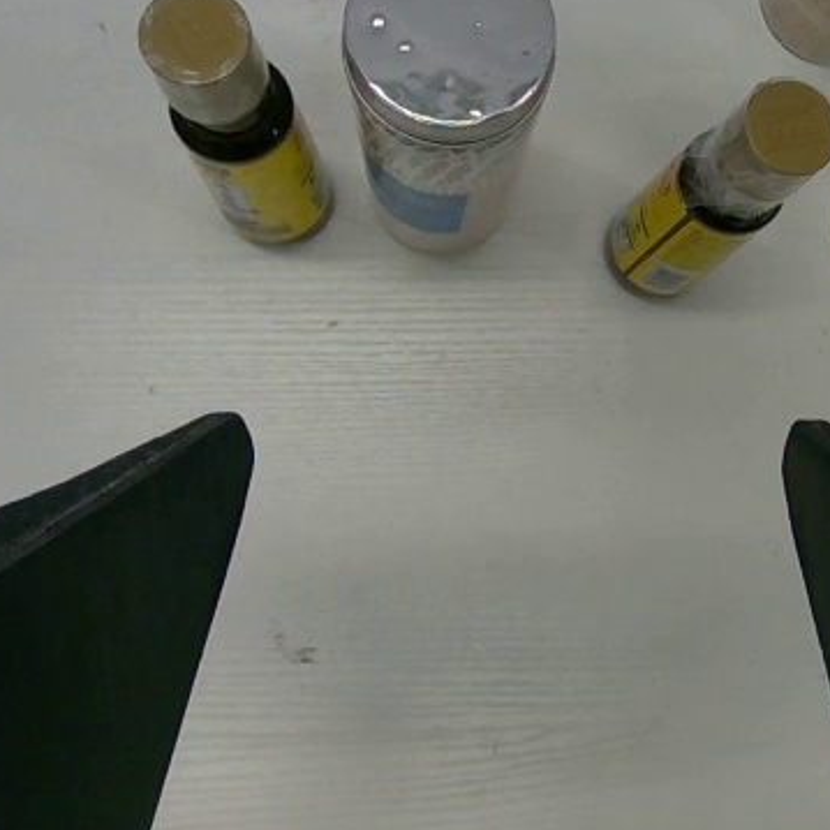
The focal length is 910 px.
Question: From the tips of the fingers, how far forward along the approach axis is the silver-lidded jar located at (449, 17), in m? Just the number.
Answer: 0.132

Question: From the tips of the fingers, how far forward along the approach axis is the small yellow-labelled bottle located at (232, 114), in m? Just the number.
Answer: 0.118

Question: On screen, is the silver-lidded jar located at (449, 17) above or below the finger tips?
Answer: above

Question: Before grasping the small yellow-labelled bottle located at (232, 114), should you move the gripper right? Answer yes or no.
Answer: no

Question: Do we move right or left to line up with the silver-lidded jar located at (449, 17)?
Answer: left

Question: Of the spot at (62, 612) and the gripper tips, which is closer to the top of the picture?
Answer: the gripper tips

